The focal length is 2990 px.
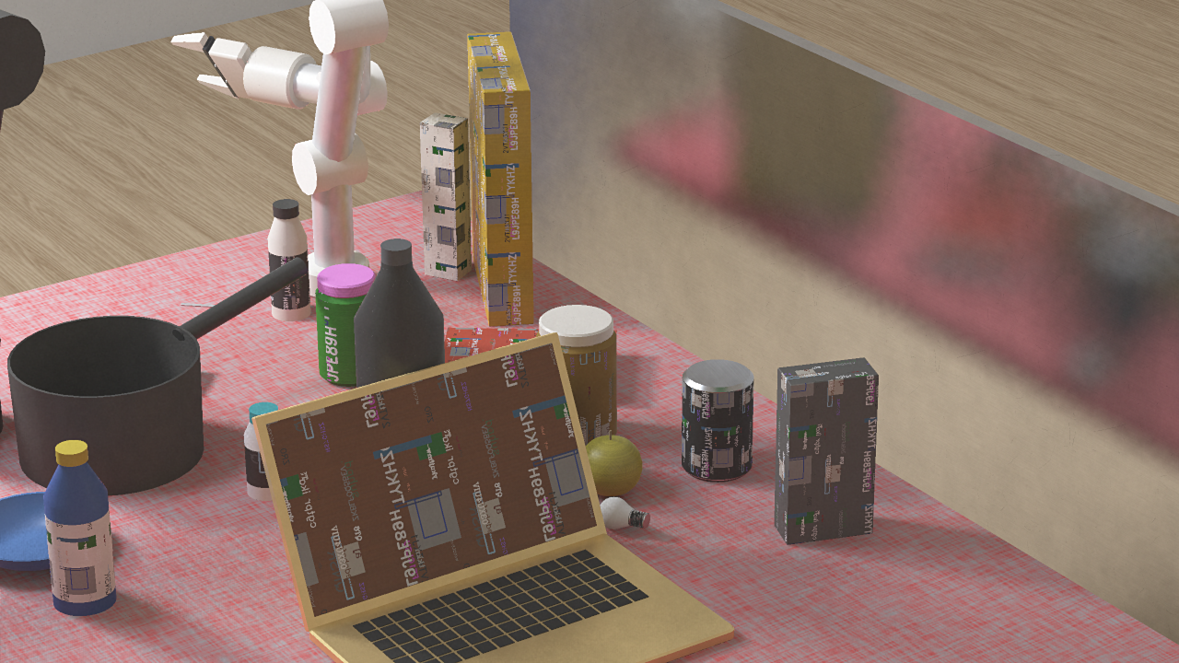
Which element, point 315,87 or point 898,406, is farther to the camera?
point 315,87

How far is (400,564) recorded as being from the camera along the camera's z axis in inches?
113.12

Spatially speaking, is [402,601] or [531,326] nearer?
[402,601]

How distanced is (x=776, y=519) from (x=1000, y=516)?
33.8 centimetres

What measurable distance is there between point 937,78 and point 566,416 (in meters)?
3.65

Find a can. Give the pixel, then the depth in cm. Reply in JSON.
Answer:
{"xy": [717, 420], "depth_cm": 307.5}

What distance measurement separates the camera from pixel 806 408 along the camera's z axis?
292.8cm

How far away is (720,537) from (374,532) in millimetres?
366

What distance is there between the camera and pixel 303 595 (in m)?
2.82

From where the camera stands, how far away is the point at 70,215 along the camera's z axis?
19.101ft

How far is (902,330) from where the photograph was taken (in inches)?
129.89

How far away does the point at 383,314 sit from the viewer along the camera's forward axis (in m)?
2.89

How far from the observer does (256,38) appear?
22.159ft

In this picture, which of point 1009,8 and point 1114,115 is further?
point 1009,8

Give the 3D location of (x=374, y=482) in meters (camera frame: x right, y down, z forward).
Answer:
(-0.206, 0.144, 2.865)

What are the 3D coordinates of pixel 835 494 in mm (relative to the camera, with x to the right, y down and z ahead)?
(245, 163, 2978)

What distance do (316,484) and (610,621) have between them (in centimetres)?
30.7

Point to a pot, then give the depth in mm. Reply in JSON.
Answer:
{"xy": [119, 363], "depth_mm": 3239}

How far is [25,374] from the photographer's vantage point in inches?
124.93
